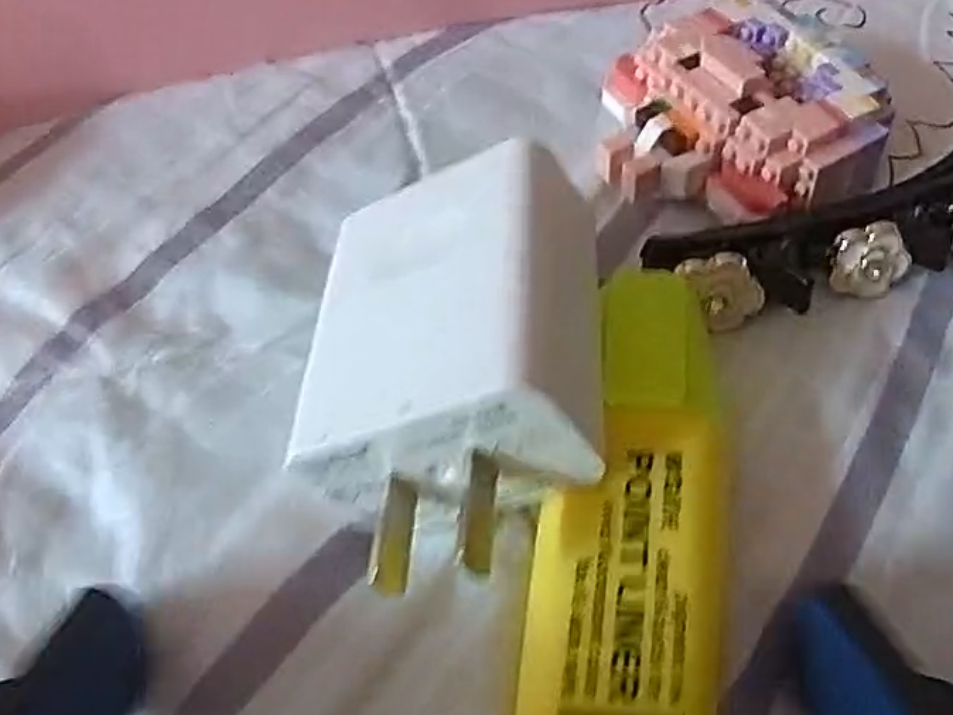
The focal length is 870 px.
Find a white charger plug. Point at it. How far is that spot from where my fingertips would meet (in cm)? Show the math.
Where the fingertips would meet: pixel (457, 580), depth ≈ 13.1 cm
White charger plug: pixel (451, 383), depth ≈ 10.4 cm
Ahead = object depth - fingertip depth = 10.4 - 13.1 = -2.7 cm
Right of the fingertips ≈ -0.1 cm
Down from the fingertips ≈ -3.1 cm
Straight-line distance = √(ahead² + right² + down²) = √((-2.7)² + (-0.1)² + (-3.1)²) = 4.1 cm
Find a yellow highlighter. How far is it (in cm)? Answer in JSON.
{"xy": [624, 599], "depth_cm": 10.2}
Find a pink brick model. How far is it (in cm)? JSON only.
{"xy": [750, 115], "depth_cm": 14.8}
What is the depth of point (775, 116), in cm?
14.7
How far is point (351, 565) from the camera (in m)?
0.117
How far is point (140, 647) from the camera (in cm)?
10.7
